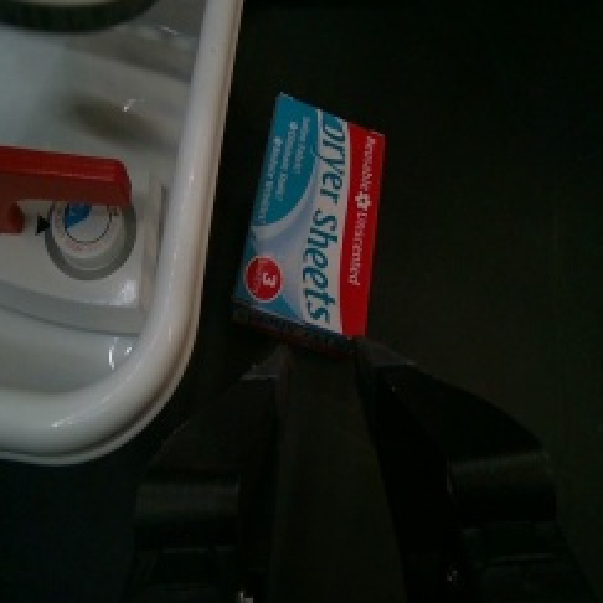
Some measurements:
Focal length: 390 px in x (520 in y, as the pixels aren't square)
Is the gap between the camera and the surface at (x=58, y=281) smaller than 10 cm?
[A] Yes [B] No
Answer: B
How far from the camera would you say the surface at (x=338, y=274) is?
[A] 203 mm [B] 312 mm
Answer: A
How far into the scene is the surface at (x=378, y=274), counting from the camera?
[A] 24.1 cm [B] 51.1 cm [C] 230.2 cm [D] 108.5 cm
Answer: A
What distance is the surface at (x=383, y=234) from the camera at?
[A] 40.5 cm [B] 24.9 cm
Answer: B
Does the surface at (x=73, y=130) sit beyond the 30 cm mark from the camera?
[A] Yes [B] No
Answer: B
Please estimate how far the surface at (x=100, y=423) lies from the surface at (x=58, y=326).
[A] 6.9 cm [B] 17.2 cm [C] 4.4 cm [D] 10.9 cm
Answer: D
